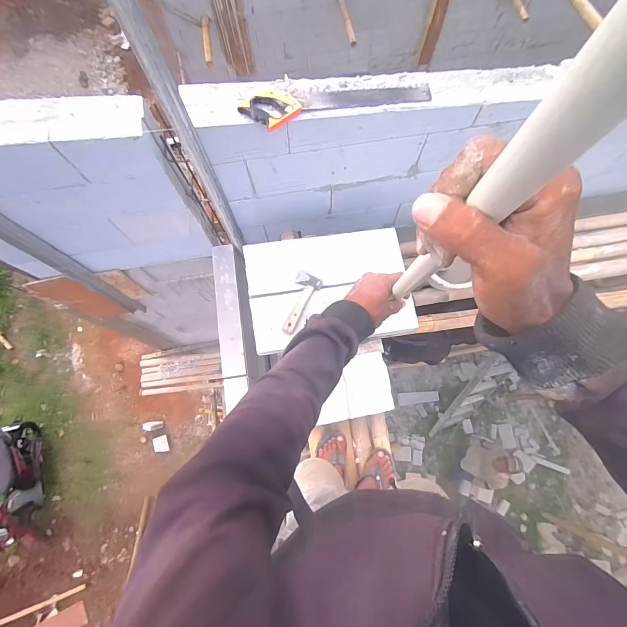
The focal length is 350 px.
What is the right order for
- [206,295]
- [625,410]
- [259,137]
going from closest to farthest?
[625,410], [259,137], [206,295]

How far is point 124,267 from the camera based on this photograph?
1.678 m

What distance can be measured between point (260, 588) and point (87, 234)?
1486 millimetres

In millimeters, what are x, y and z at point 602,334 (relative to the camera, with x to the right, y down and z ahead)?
(157, 11, 191)

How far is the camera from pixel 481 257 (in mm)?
168

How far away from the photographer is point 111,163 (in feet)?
3.431

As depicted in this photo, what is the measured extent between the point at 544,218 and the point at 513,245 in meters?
0.024

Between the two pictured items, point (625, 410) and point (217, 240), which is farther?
point (217, 240)

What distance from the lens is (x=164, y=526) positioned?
0.264 m

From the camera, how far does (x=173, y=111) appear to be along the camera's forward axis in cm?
87.4

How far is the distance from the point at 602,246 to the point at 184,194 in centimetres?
172.7

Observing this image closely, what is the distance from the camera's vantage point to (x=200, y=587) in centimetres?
21.1

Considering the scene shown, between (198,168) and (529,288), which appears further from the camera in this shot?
(198,168)

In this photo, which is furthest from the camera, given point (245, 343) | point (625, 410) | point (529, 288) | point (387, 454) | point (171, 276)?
point (171, 276)

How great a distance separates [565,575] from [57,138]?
4.201ft

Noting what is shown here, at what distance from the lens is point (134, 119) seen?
980mm

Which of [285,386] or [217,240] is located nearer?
[285,386]

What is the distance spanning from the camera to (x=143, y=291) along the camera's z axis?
6.231 feet

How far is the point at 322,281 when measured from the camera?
126.7cm

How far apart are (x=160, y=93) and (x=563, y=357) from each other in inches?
37.67

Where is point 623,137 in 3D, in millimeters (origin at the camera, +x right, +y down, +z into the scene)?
(1216, -691, 1375)

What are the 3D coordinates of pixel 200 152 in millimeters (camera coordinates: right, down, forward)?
(-335, -475, 1035)

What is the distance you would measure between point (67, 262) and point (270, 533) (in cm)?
163.3
